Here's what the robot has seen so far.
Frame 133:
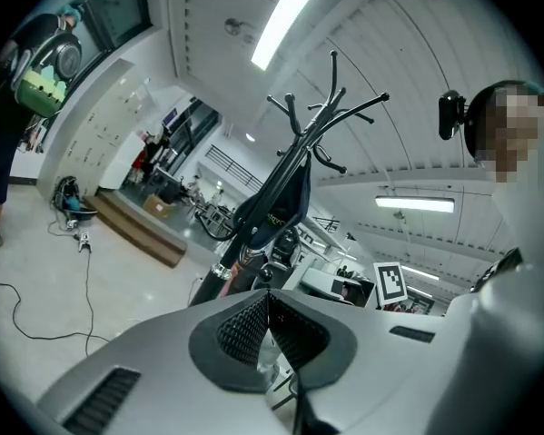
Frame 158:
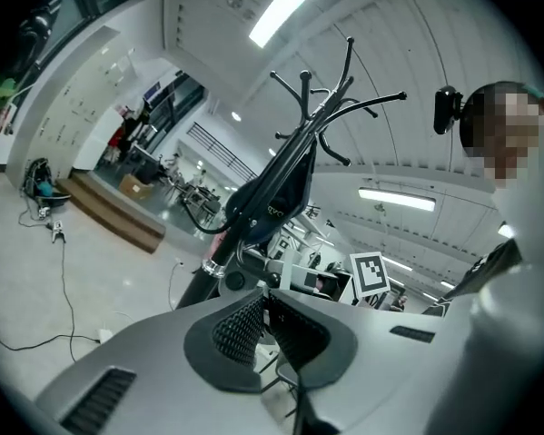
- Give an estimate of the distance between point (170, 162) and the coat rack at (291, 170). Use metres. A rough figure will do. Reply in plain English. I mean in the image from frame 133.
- The 3D distance between point (170, 162) and the coat rack at (291, 170) comes to 6.0 m.
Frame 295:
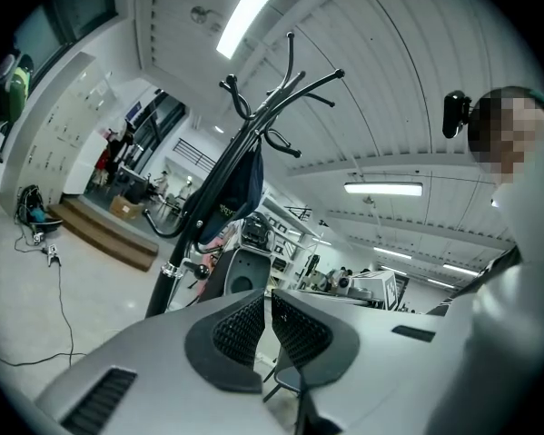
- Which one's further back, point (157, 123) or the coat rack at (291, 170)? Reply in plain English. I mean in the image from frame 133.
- Of point (157, 123) and the coat rack at (291, 170), the camera is farther from point (157, 123).
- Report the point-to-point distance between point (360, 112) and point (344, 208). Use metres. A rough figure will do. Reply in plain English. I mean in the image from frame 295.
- The vector from point (360, 112) to point (344, 208) has a length of 2.6 m.
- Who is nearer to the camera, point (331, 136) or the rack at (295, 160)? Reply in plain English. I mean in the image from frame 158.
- Of the two, point (331, 136) and the rack at (295, 160), the one nearest the camera is the rack at (295, 160).
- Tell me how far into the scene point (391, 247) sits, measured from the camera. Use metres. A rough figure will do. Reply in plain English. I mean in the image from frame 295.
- Relative to the camera, point (391, 247) sits at a depth of 3.6 m.
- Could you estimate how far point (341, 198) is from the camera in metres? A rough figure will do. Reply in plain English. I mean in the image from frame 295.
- From the lens, point (341, 198) is about 3.2 m away.
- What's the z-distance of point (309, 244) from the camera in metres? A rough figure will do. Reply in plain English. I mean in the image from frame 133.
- The camera sees point (309, 244) at a depth of 2.7 m.
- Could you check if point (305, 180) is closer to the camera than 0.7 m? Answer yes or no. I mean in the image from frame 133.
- Yes
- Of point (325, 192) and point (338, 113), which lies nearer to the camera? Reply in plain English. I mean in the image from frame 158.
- In the comparison between point (325, 192) and point (338, 113), the closer to the camera is point (338, 113).
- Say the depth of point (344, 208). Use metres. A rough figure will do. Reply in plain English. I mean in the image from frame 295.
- Along the camera's viewing axis, point (344, 208) is 3.5 m out.
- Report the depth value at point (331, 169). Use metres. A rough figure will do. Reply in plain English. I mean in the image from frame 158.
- Relative to the camera, point (331, 169) sits at a depth of 2.4 m.
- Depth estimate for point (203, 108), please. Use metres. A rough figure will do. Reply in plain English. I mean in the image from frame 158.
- The range from the camera to point (203, 108) is 5.3 m.
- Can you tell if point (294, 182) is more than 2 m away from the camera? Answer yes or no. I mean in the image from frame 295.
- Yes
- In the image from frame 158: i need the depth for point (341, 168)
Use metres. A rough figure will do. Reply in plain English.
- Seen from the camera, point (341, 168) lies at a depth of 2.2 m.
